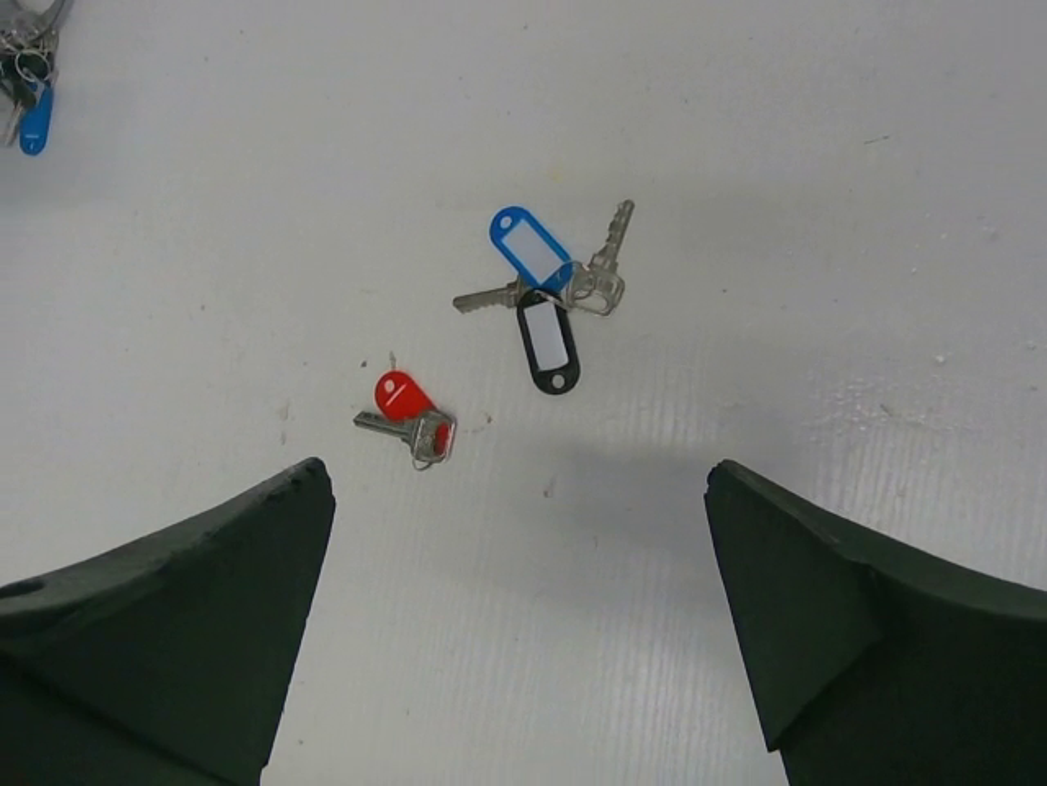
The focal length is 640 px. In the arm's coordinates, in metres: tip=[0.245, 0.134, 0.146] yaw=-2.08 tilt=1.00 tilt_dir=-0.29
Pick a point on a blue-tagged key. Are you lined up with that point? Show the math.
Blue-tagged key: pixel (521, 238)
Where the gripper would land if lowered vertically: (619, 462)
Error right in the image ≈ -0.044 m
Error up in the image ≈ 0.101 m
Image right, in the arm's axes = (cos(yaw), sin(yaw)) = (cos(-2.08), sin(-2.08)) = (-0.487, -0.873)
Image up, in the arm's axes = (-sin(yaw), cos(yaw)) = (0.873, -0.487)
Move = error right × image right + error up × image up = -0.044 × (-0.487, -0.873) + 0.101 × (0.873, -0.487) = (0.110, -0.011) m
Goal = tip + move = (0.245, 0.134) + (0.110, -0.011) = (0.355, 0.123) m
Length of the move = √(0.110² + (-0.011)²) = 0.111 m
Lined up (within 0.02 m)? 0.111 ≥ 0.02, so no
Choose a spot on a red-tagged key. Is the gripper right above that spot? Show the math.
Red-tagged key: pixel (401, 400)
Where the gripper would land if lowered vertically: (619, 462)
Error right in the image ≈ -0.104 m
Error up in the image ≈ 0.029 m
Image right, in the arm's axes = (cos(yaw), sin(yaw)) = (cos(-2.08), sin(-2.08)) = (-0.487, -0.873)
Image up, in the arm's axes = (-sin(yaw), cos(yaw)) = (0.873, -0.487)
Move = error right × image right + error up × image up = -0.104 × (-0.487, -0.873) + 0.029 × (0.873, -0.487) = (0.076, 0.077) m
Goal = tip + move = (0.245, 0.134) + (0.076, 0.077) = (0.321, 0.211) m
Length of the move = √(0.076² + 0.077²) = 0.108 m
Lined up (within 0.02 m)? 0.108 ≥ 0.02, so no
